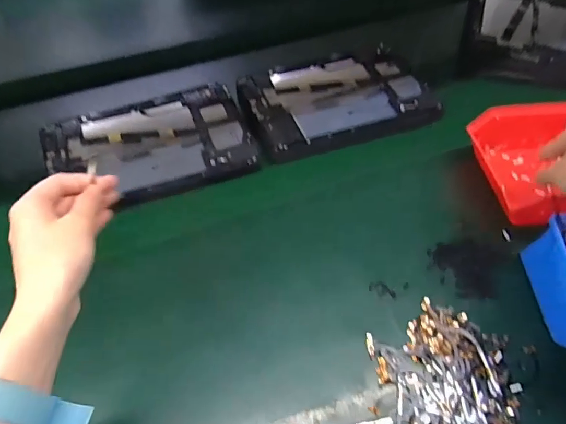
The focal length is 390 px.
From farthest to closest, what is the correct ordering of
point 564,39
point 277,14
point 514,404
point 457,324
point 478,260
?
1. point 277,14
2. point 564,39
3. point 478,260
4. point 457,324
5. point 514,404

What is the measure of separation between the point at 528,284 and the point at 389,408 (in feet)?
0.661

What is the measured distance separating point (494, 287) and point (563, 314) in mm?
61

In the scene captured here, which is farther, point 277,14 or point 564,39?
point 277,14

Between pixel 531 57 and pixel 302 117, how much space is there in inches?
14.16

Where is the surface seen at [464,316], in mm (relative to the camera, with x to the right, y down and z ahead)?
(175, 103, 389)

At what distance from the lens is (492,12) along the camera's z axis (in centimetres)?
68.3

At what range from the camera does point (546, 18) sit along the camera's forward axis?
68.5 cm

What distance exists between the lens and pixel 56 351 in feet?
0.754

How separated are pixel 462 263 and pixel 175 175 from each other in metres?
0.329

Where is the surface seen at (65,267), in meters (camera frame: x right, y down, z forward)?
(-0.136, 0.035, 0.232)

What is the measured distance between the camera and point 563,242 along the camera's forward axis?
1.216ft

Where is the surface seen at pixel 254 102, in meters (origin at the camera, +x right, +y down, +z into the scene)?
(-0.040, -0.142, 0.530)

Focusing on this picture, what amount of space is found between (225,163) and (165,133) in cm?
9.5

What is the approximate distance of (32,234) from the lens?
0.237 meters

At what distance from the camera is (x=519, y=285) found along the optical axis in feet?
1.369

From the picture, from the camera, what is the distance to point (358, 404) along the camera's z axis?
0.334 metres

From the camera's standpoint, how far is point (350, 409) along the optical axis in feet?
1.093

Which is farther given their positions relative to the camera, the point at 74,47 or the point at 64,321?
the point at 74,47

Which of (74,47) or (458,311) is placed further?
(74,47)

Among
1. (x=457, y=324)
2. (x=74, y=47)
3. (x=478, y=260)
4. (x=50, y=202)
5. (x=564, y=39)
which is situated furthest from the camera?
(x=74, y=47)

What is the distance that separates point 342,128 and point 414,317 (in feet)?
0.814

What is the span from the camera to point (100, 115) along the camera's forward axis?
1.693ft
